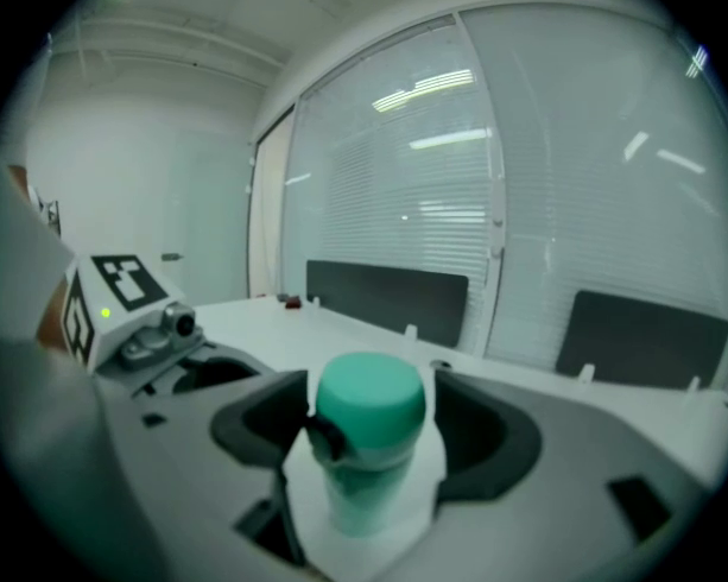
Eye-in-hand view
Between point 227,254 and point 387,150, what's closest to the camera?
Point 387,150 is closest.
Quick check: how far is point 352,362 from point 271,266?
Looks like 2603 millimeters.
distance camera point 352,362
107 millimeters or so.
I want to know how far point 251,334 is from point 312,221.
They're about 682 millimeters apart.
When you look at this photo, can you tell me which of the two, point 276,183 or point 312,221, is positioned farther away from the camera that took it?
That would be point 276,183.
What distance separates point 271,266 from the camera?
I'd estimate 2333 millimeters.
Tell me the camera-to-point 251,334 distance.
The camera is 585 millimeters from point 251,334.
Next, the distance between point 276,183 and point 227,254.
Somewhere around 1064 millimeters.
